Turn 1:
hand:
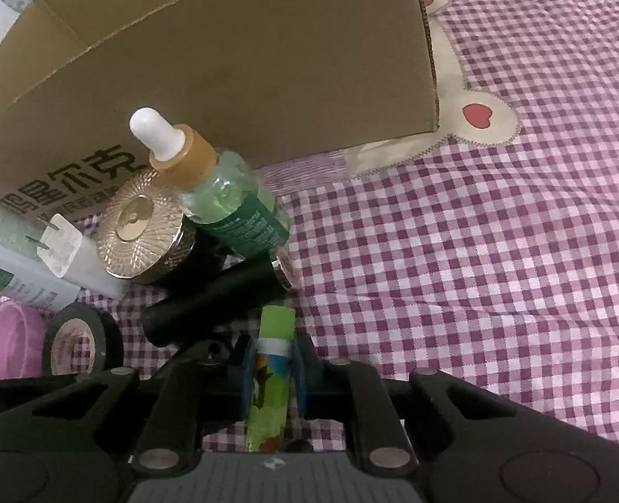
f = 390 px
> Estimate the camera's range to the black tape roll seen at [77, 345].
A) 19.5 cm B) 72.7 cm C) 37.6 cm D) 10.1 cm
A) 19.5 cm
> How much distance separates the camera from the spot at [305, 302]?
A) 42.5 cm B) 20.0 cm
B) 20.0 cm
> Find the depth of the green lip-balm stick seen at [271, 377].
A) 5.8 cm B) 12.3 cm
B) 12.3 cm
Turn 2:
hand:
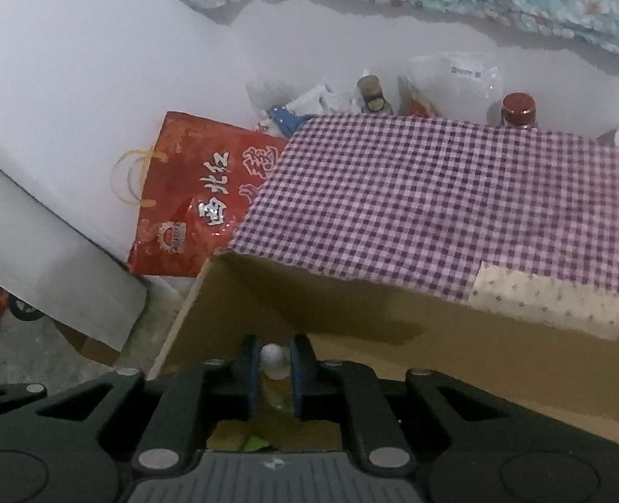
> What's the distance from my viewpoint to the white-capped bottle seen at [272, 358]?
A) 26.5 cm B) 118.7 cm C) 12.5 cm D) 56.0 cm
C) 12.5 cm
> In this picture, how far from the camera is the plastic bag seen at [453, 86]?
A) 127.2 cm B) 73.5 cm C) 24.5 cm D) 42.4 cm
B) 73.5 cm
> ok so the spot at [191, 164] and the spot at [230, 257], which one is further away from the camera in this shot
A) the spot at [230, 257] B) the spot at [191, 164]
B) the spot at [191, 164]
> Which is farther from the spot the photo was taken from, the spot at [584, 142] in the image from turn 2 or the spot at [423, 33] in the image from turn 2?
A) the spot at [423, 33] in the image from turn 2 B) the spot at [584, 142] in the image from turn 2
A) the spot at [423, 33] in the image from turn 2
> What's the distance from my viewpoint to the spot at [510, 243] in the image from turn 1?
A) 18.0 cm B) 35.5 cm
A) 18.0 cm
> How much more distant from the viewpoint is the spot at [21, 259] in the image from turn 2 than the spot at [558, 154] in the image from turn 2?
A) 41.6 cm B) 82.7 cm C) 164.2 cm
A) 41.6 cm
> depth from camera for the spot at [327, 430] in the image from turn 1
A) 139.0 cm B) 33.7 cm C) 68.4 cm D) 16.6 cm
D) 16.6 cm
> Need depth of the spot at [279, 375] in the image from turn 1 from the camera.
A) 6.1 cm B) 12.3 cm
B) 12.3 cm
